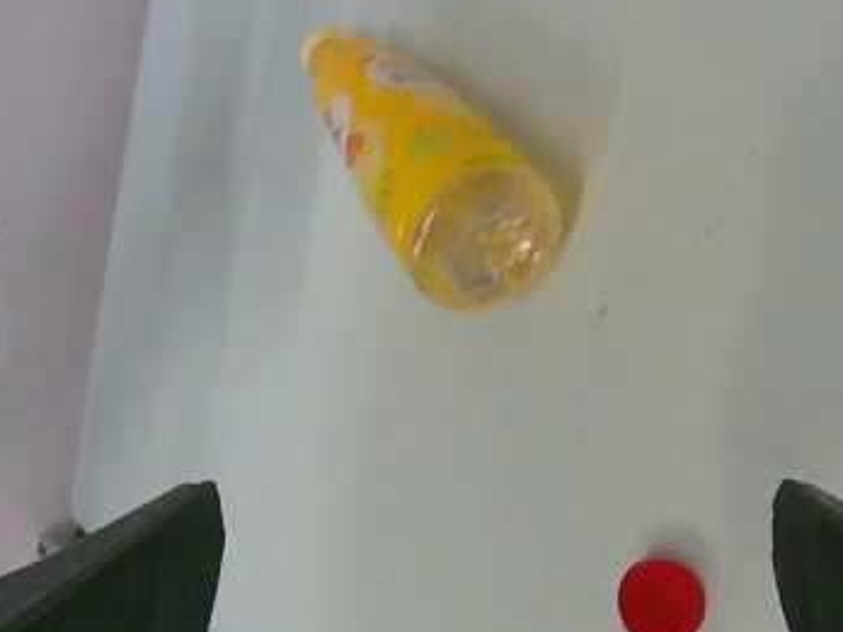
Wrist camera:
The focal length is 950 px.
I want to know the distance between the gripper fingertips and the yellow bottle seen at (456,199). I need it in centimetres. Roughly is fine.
24

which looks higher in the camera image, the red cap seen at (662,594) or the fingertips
the fingertips

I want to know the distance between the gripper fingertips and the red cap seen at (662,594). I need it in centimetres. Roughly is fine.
21

